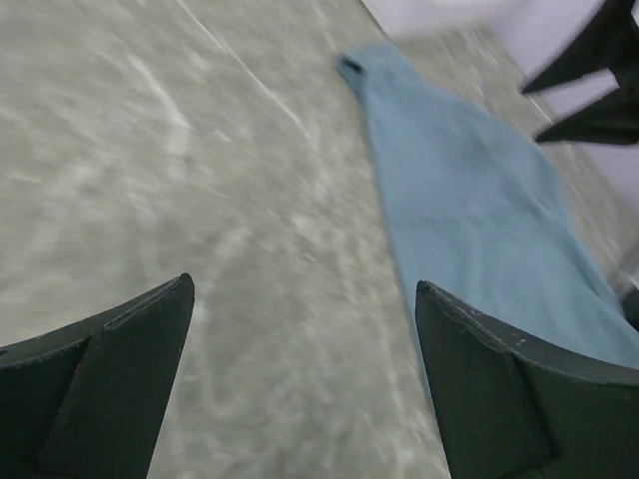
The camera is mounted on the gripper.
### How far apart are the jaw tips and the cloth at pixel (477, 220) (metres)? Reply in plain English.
The Euclidean distance from the gripper fingertips to the cloth is 0.425 m.

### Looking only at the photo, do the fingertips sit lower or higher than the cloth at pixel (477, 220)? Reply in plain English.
In the photo, the fingertips appear lower than the cloth at pixel (477, 220).

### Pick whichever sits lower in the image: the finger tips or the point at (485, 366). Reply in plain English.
In the image, the point at (485, 366) appears lower than the finger tips.

